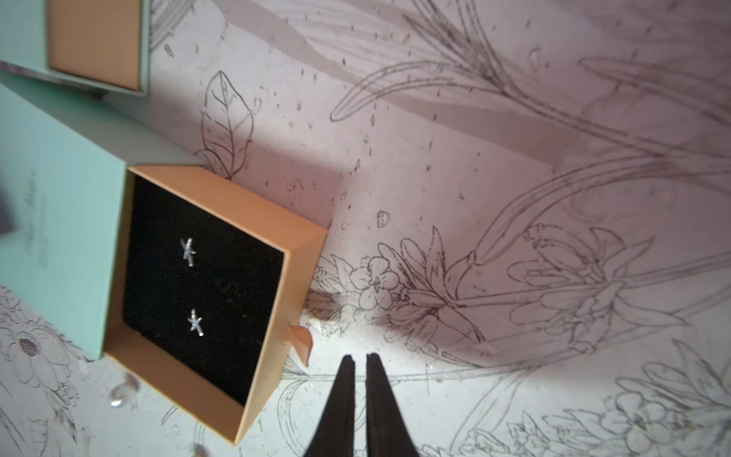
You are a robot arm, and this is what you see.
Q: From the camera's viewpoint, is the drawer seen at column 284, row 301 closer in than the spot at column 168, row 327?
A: Yes
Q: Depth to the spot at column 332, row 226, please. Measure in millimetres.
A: 110mm
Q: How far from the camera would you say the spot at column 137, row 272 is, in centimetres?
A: 12.0cm
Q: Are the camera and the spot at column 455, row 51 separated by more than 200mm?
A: No
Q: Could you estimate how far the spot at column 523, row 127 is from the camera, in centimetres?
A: 8.5cm
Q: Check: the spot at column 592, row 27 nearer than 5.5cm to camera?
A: No
